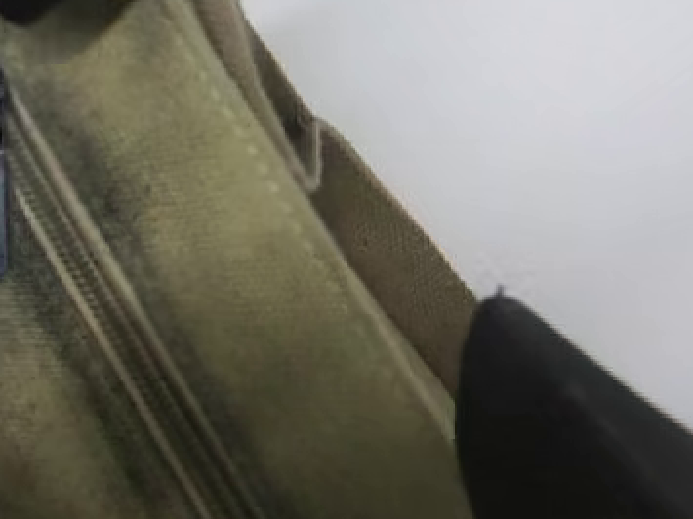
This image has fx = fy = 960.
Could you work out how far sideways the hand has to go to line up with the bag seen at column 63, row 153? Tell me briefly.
2.5 cm left, more or less.
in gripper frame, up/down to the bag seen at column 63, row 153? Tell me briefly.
1.2 cm up in the wrist view.
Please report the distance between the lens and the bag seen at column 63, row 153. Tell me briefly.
It's about 15.9 cm away.
